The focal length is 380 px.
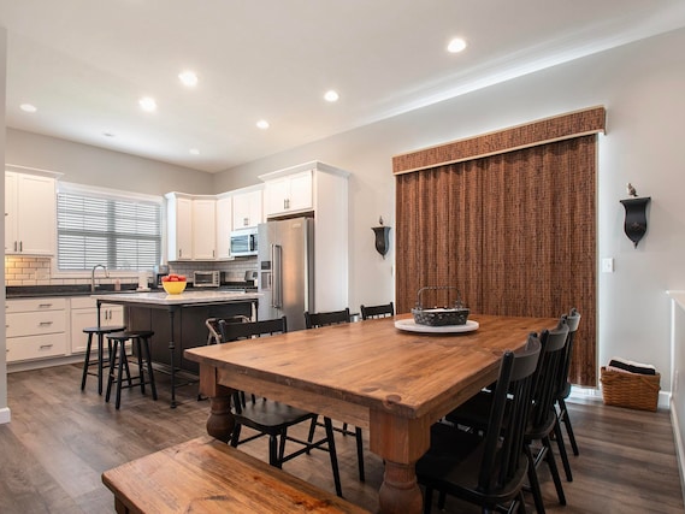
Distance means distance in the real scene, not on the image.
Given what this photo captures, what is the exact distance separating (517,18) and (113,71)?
3.56 m

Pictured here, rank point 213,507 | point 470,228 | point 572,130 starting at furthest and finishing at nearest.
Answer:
1. point 470,228
2. point 572,130
3. point 213,507

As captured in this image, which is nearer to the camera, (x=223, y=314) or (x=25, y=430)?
(x=25, y=430)

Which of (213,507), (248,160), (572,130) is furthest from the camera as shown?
(248,160)

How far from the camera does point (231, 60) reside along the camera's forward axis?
349 cm

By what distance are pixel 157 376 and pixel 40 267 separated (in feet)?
8.34

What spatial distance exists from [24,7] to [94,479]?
3211mm

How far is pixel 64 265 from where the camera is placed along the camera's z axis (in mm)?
5447

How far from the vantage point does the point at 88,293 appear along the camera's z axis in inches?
204

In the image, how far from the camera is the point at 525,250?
3.55 metres

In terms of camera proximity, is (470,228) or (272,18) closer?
(272,18)

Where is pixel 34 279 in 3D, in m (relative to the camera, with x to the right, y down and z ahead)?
(-4.13, 0.31, 5.14)

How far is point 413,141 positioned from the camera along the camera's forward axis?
442cm

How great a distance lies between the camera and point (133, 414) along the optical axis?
3.07 meters

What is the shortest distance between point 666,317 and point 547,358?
85.5 inches

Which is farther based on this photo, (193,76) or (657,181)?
(193,76)

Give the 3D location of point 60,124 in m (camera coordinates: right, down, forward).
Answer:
(-3.59, -1.68, 4.89)

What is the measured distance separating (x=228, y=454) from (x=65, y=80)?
164 inches

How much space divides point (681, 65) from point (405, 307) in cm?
311

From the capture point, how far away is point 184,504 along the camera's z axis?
1.07m

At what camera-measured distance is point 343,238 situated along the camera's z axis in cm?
498

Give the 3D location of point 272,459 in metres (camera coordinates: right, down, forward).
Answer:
(-0.34, 0.98, 1.86)

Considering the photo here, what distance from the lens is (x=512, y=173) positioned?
3647mm
